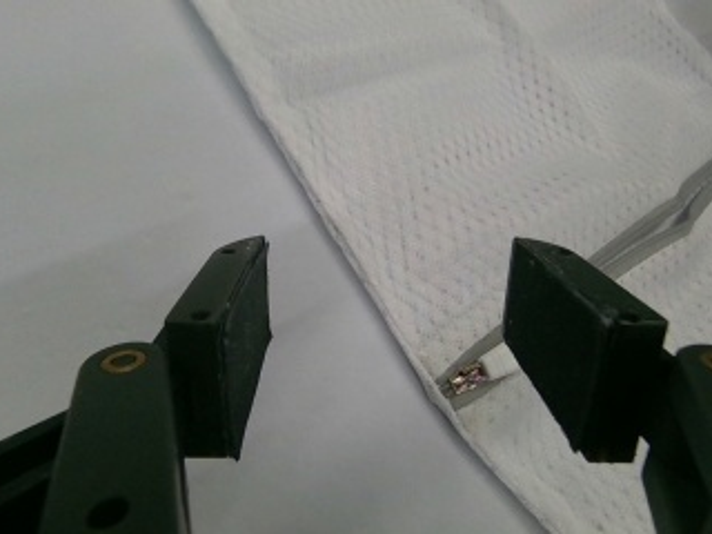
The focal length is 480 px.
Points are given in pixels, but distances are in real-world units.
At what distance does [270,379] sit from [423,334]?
5.3 centimetres

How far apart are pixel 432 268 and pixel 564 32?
0.557ft

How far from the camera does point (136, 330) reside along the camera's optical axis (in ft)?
0.433

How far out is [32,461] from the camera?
6.1cm

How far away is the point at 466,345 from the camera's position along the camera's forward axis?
162 mm

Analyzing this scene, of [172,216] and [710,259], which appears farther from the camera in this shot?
[710,259]

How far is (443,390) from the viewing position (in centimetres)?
15.4

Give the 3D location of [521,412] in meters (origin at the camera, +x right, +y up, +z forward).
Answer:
(0.054, -0.048, 0.161)

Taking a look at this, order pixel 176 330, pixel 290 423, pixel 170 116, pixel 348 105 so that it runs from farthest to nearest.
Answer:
pixel 348 105 > pixel 170 116 > pixel 290 423 > pixel 176 330

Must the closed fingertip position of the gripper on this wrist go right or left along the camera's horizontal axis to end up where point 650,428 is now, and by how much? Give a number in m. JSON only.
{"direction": "right", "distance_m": 0.039}

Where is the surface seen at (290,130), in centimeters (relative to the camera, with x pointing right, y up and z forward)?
(-2.4, 4.9, 17.2)

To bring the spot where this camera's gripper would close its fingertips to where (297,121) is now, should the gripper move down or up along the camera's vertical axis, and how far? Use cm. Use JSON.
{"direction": "up", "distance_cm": 5.5}

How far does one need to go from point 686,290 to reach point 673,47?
163 millimetres

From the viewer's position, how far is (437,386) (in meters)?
0.154

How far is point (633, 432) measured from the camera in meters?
0.078

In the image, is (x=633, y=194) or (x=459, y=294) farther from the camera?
(x=633, y=194)

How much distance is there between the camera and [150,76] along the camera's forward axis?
16.2 centimetres

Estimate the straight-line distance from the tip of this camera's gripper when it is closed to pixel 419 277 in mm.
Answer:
59

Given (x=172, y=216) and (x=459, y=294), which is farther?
(x=459, y=294)

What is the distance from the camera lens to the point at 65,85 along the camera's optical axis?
151mm

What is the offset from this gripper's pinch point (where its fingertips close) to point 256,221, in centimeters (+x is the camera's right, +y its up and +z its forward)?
(-3.9, 1.7, 4.5)

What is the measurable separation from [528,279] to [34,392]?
12.1 cm

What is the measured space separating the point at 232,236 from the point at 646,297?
0.556 ft

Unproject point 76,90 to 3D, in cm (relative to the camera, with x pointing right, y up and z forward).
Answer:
(-9.0, 5.7, 15.1)

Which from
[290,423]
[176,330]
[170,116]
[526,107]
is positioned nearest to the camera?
[176,330]

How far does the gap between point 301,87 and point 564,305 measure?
0.133 meters

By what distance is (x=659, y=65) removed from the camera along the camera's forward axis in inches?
10.86
